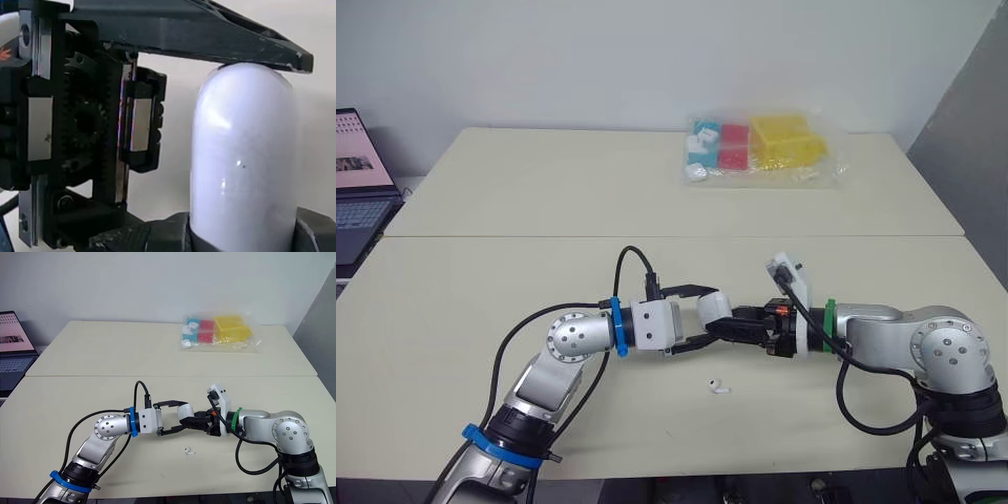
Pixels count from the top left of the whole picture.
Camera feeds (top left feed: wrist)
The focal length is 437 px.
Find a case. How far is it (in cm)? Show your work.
Location: (245, 167)
Edges: (190, 191), (295, 194)
Size in pixels = √((295 - 190)² + (194 - 191)²) = 105 px
Real size ≈ 2.0 cm
Depth = focal length × real size / size in pixels = 437 × 2.0 / 105 = 8.3 cm
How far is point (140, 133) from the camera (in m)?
0.150
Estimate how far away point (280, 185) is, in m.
0.079
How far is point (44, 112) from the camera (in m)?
0.125
